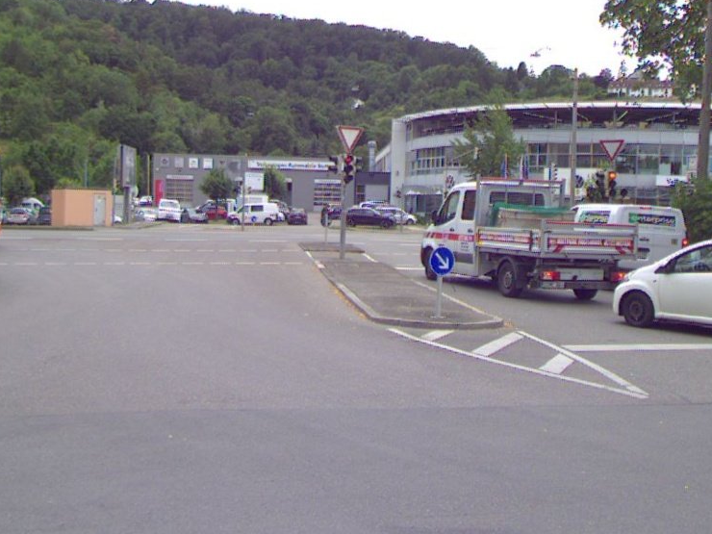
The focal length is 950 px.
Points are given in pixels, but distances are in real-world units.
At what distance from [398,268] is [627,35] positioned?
22.6m

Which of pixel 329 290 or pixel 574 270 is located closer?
pixel 329 290

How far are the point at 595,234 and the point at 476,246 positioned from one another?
3035 millimetres

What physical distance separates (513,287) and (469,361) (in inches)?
379

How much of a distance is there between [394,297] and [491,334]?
3539mm

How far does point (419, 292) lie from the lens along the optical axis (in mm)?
16178

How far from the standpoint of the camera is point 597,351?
10853mm

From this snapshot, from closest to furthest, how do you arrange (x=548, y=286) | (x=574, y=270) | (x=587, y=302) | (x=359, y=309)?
(x=359, y=309)
(x=587, y=302)
(x=574, y=270)
(x=548, y=286)

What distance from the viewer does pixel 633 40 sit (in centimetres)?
3889

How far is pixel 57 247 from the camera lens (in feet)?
81.4

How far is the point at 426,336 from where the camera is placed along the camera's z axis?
37.9ft

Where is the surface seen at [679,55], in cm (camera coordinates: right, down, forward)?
(1224, -771, 3593)

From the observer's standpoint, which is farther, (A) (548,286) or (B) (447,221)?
(B) (447,221)

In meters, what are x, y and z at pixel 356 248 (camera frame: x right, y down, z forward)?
(0.03, -0.55, 28.96)

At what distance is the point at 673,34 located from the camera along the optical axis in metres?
37.9

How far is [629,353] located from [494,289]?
786 centimetres

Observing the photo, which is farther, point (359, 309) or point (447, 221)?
point (447, 221)

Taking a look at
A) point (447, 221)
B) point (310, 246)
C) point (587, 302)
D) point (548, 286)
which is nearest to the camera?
point (587, 302)

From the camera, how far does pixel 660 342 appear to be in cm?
1200

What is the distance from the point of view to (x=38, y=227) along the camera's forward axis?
32116 mm

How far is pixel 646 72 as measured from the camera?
40.3m

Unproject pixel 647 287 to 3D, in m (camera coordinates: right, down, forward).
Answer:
(4.44, 0.29, 14.66)

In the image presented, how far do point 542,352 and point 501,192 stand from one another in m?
10.4
